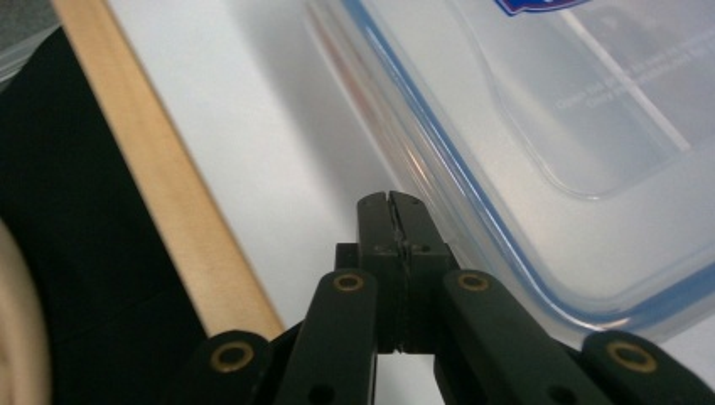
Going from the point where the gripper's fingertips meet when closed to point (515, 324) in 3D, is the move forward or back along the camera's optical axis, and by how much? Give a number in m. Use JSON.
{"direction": "back", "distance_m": 0.053}

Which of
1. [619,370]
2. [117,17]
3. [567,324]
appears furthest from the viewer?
[117,17]

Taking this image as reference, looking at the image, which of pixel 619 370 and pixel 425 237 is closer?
pixel 619 370

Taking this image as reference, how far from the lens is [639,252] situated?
0.166 metres

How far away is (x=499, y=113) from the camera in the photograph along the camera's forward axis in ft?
0.599

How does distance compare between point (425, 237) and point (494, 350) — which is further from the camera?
point (425, 237)

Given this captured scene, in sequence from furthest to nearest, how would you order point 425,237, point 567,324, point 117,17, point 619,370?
point 117,17, point 567,324, point 425,237, point 619,370

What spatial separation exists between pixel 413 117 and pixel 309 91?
54mm

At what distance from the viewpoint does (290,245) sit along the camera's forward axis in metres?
0.161

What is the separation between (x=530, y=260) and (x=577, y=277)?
22 millimetres

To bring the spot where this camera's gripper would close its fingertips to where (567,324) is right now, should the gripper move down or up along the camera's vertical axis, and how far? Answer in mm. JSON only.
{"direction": "down", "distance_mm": 43}

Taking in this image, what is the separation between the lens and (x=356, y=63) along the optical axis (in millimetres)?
185

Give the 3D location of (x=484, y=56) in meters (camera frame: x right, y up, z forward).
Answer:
(0.067, 0.076, 0.190)

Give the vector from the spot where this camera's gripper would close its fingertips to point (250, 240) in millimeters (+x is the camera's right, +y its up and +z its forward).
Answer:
(-56, -10, 49)

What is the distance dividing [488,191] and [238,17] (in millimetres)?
160

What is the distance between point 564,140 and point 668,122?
53 millimetres

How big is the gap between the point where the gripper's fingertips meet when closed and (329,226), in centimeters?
5.5

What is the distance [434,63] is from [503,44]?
3.9 cm

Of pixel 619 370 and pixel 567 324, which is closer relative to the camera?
pixel 619 370

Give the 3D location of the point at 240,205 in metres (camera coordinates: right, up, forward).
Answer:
(-0.053, -0.001, 0.167)

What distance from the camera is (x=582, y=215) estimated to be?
0.171m

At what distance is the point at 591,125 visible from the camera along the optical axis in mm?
181

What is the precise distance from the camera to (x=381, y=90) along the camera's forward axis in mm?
179

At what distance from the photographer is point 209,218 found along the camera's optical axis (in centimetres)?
16.5

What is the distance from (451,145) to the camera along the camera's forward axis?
0.176 meters

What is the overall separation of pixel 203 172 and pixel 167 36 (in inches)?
3.31

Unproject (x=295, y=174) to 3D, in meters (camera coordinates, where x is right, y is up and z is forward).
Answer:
(-0.028, 0.013, 0.171)
